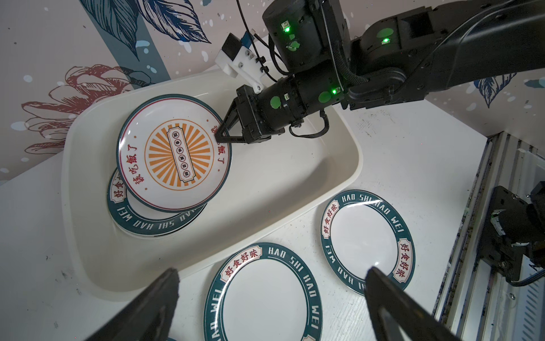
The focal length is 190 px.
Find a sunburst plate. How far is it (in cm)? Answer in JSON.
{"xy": [173, 153], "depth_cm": 32.6}
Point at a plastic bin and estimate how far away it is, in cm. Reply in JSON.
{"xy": [280, 176], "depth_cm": 41.0}
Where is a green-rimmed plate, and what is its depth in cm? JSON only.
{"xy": [153, 227], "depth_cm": 32.5}
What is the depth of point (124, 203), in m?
0.338
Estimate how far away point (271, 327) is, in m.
0.293
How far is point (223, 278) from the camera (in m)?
0.309
